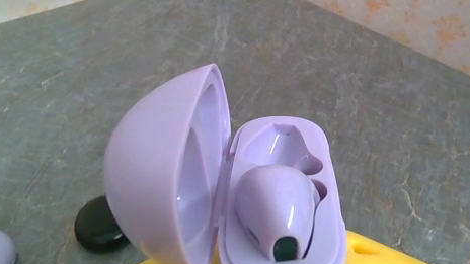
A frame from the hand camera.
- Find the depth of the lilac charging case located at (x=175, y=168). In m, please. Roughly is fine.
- 0.05 meters, roughly.
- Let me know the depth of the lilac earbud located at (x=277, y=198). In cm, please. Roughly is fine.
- The depth is 6 centimeters.
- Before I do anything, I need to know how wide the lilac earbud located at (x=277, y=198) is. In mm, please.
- About 12 millimeters across.
